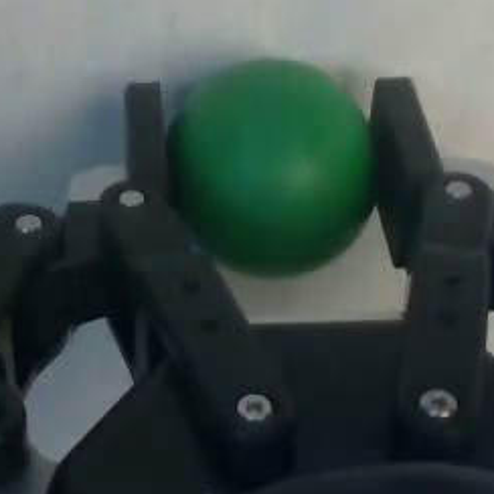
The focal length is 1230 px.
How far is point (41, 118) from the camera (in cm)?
27.4
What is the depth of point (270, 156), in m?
0.247
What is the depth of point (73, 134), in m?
0.276
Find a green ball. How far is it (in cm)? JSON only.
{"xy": [270, 146], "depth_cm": 24.7}
